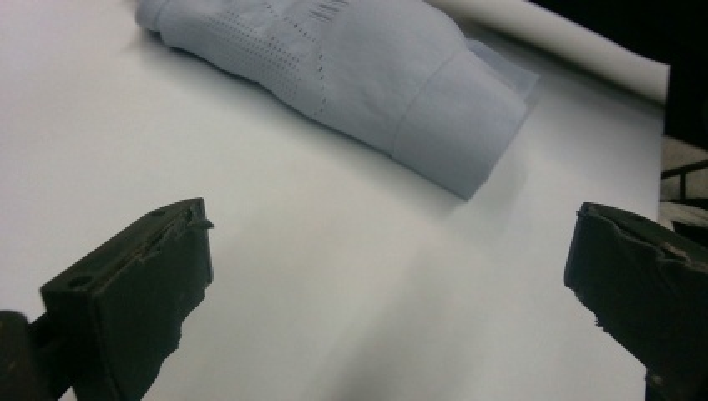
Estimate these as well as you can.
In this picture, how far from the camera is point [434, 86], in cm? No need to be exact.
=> 21 cm
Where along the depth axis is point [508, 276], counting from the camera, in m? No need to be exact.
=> 0.19 m
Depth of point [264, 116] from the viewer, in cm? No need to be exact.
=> 24 cm
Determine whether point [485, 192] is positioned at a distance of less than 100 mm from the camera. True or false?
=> false
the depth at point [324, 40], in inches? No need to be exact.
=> 9 in
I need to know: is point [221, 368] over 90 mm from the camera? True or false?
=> true
